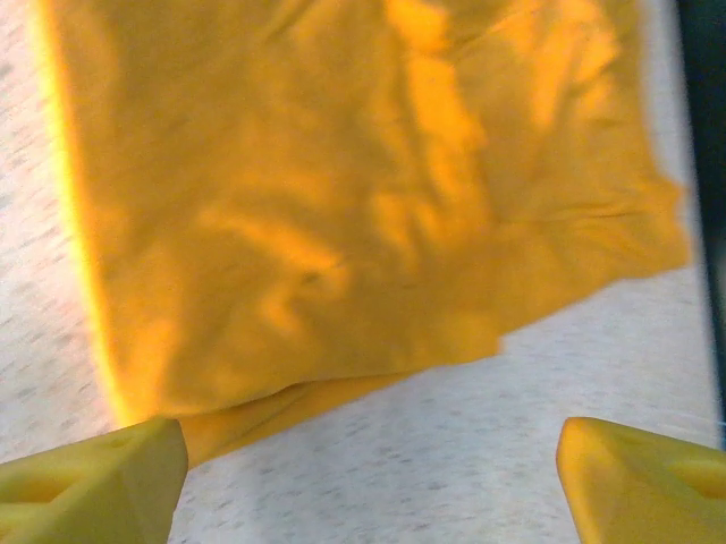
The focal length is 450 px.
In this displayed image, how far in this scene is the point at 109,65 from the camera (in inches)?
7.00

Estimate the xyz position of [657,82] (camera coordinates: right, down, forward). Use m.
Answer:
(0.265, -0.176, 0.397)

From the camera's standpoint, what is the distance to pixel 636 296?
36.8cm

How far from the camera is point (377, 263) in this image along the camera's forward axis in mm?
234

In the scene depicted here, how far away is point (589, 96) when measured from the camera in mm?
313

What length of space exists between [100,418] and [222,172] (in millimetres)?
113

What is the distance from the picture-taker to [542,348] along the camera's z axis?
0.31 metres

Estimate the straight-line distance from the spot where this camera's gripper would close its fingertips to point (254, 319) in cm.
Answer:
11.6

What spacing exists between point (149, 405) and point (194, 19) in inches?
6.48

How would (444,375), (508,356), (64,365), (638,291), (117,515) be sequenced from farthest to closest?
1. (638,291)
2. (508,356)
3. (444,375)
4. (64,365)
5. (117,515)

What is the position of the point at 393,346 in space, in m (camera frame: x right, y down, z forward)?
(0.015, 0.037, 0.236)

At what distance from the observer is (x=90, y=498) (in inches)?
2.49

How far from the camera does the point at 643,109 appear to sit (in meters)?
0.38

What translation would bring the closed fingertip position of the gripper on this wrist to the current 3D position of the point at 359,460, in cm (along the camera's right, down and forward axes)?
(-0.4, 6.3, 14.1)

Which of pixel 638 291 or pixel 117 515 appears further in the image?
pixel 638 291

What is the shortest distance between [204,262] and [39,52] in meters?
0.10

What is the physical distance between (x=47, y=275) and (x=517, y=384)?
26.6 cm

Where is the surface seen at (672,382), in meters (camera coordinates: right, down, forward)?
(0.274, 0.094, 0.391)

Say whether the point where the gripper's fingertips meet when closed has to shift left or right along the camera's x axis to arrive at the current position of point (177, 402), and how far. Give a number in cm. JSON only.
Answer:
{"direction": "left", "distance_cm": 7.4}

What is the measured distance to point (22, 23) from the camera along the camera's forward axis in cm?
16.8

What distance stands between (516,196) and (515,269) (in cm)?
4.8

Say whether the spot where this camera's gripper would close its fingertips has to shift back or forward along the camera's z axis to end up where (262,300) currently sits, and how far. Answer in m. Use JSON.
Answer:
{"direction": "forward", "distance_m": 0.107}

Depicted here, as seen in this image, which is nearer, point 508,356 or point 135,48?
point 135,48

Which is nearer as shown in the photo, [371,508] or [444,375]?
[371,508]

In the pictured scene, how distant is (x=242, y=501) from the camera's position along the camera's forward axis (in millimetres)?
203

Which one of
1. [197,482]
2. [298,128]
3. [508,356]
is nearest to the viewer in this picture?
[197,482]

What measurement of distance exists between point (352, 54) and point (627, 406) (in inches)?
13.24
